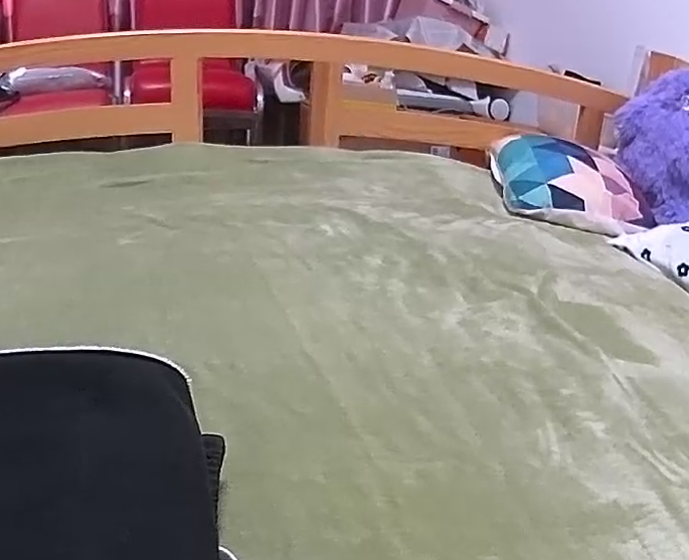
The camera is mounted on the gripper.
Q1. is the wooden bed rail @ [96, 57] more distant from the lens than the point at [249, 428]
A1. yes

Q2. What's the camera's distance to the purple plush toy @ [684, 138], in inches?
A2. about 45.9 in

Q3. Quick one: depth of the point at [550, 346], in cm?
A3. about 65.4 cm

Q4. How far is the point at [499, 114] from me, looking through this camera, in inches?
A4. about 90.0 in

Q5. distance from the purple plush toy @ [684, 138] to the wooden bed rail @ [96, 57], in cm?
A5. about 117.1 cm

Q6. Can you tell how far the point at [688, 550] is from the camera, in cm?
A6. about 39.8 cm

